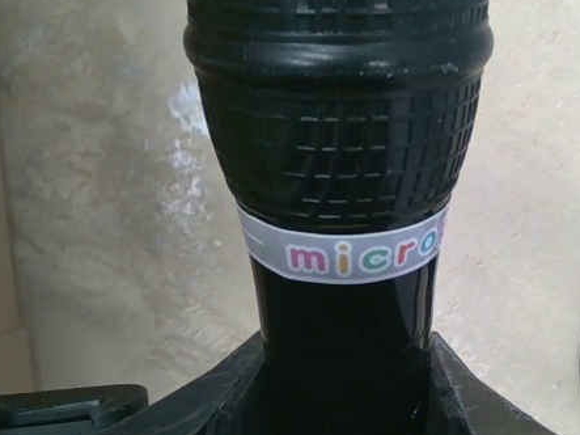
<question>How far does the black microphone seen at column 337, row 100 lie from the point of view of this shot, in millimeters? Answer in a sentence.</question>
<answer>From the lens, the black microphone seen at column 337, row 100 is about 75 millimeters away.</answer>
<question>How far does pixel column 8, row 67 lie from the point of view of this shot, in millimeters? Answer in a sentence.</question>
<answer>From the lens, pixel column 8, row 67 is about 276 millimeters away.</answer>
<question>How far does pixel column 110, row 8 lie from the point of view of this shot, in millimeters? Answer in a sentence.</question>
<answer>From the lens, pixel column 110, row 8 is about 278 millimeters away.</answer>
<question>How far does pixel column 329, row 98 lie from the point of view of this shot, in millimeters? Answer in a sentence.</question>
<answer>From the lens, pixel column 329, row 98 is about 75 millimeters away.</answer>
